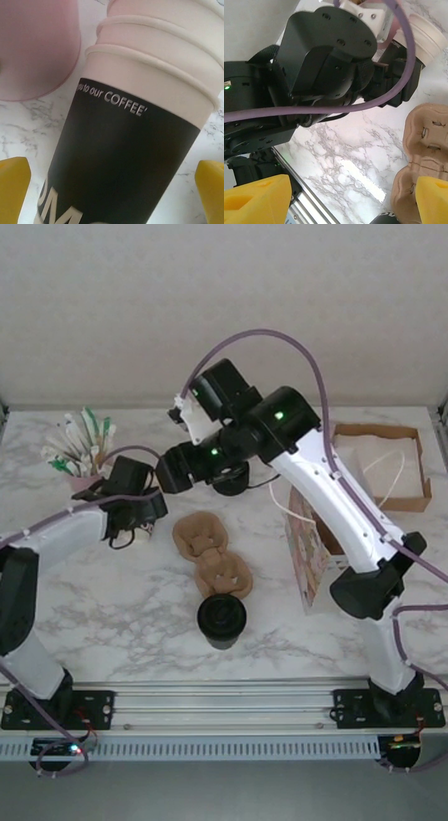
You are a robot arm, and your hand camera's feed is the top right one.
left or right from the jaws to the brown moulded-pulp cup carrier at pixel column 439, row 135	Right.
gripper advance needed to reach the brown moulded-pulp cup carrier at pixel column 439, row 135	22.2 centimetres.
